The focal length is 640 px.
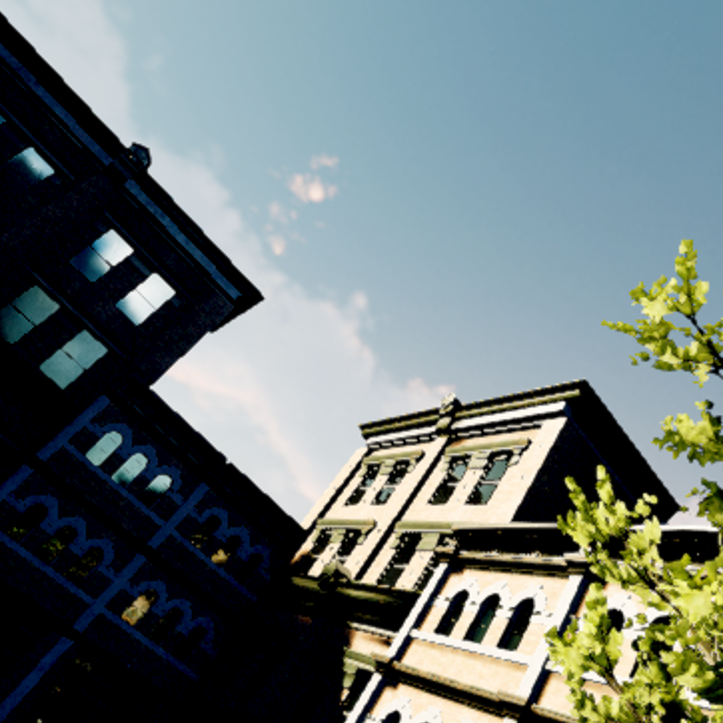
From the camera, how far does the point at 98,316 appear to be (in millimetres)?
21643

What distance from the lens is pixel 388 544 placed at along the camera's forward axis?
62.2 feet

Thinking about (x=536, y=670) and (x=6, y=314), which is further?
(x=6, y=314)

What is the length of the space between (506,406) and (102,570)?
1285 centimetres

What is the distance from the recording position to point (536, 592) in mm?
11863

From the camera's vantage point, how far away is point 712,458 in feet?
20.6

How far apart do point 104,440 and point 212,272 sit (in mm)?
6768

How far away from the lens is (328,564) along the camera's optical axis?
18629 mm

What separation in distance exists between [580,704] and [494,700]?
5.42 m

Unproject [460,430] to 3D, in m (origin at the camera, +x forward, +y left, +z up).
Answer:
(20.97, -3.36, -2.37)

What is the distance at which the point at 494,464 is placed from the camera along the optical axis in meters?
18.4

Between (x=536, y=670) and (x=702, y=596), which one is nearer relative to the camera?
(x=702, y=596)

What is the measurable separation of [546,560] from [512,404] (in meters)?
7.57

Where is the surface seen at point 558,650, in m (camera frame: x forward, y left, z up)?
(5.83, -1.91, -2.82)

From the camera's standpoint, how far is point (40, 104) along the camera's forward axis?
2208 centimetres

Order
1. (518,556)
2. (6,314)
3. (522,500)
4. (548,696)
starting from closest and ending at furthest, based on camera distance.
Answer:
(548,696), (518,556), (522,500), (6,314)

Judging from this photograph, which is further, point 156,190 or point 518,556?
point 156,190

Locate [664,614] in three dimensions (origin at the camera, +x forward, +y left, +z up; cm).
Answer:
(941, -483, -406)

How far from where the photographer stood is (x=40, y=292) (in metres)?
21.1

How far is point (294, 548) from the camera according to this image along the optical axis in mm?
22559

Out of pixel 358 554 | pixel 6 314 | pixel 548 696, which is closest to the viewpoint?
pixel 548 696

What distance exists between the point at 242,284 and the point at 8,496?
9782 mm

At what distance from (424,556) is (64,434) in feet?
35.9
